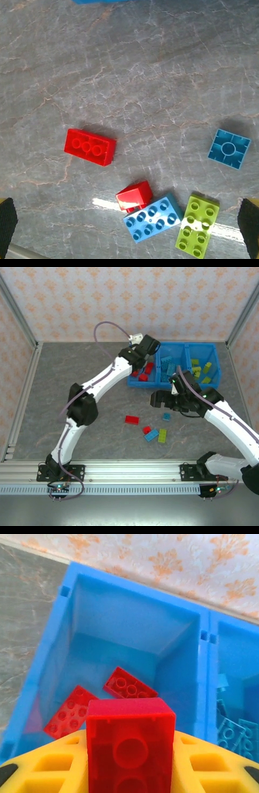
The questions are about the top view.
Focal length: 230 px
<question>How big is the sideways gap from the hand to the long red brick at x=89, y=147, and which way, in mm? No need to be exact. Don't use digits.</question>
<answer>Left forty-six millimetres</answer>
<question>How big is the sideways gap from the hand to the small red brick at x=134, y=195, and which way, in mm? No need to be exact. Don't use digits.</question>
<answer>Right ten millimetres</answer>
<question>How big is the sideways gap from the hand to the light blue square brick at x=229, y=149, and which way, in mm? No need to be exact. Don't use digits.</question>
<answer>Right one hundred two millimetres</answer>
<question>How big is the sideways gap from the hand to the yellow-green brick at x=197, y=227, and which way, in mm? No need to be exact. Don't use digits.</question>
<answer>Right seventy-eight millimetres</answer>
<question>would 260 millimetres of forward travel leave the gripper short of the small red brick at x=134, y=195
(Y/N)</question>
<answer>N</answer>
